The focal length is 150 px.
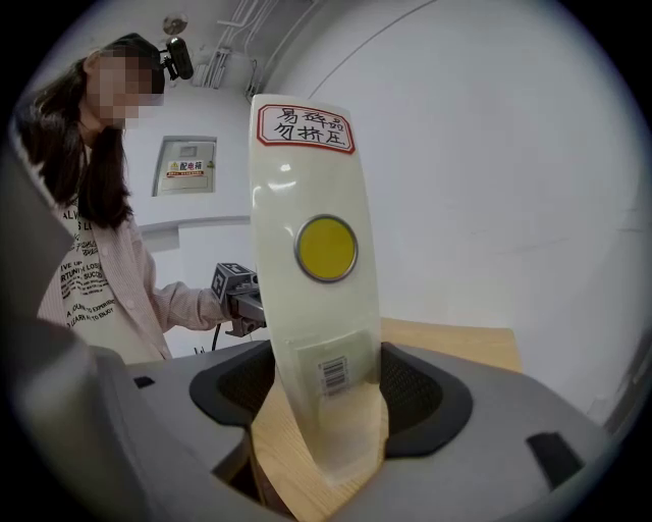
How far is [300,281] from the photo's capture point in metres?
0.07

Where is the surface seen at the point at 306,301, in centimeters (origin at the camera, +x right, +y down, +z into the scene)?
(-1.0, 1.7, 6.7)

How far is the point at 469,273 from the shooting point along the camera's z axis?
0.37 meters

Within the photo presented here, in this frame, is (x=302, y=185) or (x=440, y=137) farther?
(x=440, y=137)

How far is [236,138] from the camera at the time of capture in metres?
0.97

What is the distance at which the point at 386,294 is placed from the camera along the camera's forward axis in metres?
0.61

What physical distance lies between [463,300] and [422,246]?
0.22 meters

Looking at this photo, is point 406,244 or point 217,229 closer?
point 406,244

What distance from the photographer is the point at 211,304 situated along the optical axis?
0.982ft

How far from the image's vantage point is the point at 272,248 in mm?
63

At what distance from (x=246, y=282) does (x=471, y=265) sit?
61.9cm

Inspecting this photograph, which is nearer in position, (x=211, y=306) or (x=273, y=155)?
(x=273, y=155)

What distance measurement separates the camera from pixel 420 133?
38.4 centimetres

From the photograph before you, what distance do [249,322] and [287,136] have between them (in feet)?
1.10

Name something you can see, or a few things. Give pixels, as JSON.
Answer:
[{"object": "folder", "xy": [316, 335]}]

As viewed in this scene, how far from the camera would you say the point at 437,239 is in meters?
0.43

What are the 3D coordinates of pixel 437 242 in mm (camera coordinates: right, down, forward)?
(354, -67, 434)

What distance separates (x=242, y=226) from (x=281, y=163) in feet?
3.75
